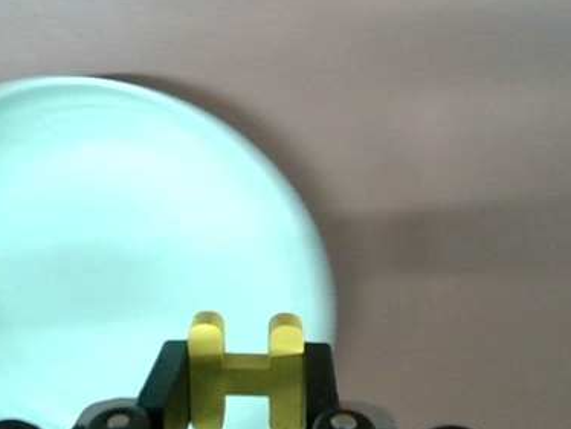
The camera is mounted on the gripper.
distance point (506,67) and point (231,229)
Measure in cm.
Roughly 13.6 cm.
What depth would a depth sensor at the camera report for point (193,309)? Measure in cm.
Roughly 28.0 cm.
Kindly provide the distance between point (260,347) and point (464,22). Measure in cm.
Roughly 17.1 cm.
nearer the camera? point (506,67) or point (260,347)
Point (506,67).
